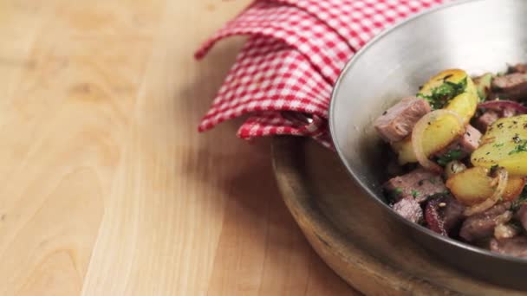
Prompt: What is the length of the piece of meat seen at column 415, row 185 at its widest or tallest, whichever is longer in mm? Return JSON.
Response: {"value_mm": 33}

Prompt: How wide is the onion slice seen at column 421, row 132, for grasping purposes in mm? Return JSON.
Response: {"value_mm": 28}

